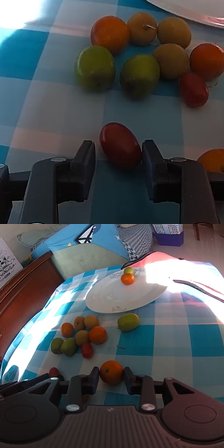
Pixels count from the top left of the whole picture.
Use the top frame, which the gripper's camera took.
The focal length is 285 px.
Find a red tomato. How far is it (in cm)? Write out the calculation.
Position in the image: (120, 144)
Edge pixels: (108, 123), (132, 168)
Apparent span = √((132 − 108)² + (168 − 123)²) = 51 px
Real span ≈ 3.0 cm
Distance = focal length × real span / apparent span = 285 × 3.0 / 51 = 16.8 cm
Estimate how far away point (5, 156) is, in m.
0.165
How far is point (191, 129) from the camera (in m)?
0.194
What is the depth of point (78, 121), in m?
0.189
